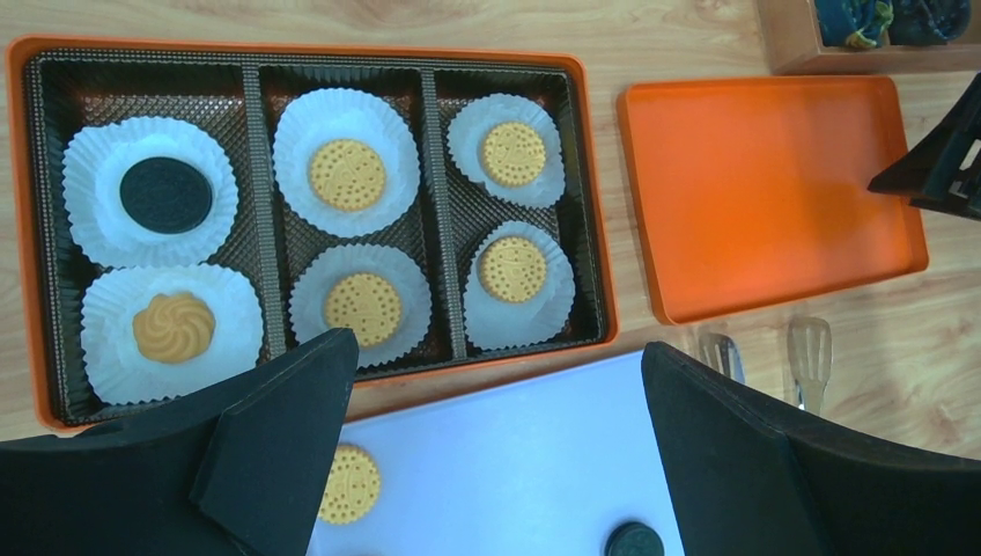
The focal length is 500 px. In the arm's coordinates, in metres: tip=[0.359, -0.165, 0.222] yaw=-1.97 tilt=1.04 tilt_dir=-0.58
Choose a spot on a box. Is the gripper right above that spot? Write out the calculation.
Box: at (23, 232)
Going straight down, the gripper lands at: (415, 349)
Offset right in the picture ≈ -0.197 m
Offset up in the picture ≈ 0.051 m
Picture right, in the arm's axes = (cos(yaw), sin(yaw)) = (cos(-1.97), sin(-1.97)) = (-0.389, -0.921)
Picture up, in the arm's axes = (-sin(yaw), cos(yaw)) = (0.921, -0.389)
Move = offset right × picture right + offset up × picture up = -0.197 × (-0.389, -0.921) + 0.051 × (0.921, -0.389) = (0.124, 0.162) m
Goal = tip + move = (0.359, -0.165) + (0.124, 0.162) = (0.483, -0.003) m
Distance to move = √(0.124² + 0.162²) = 0.204 m
Lined up (within 0.02 m)? 0.204 ≥ 0.02, so no
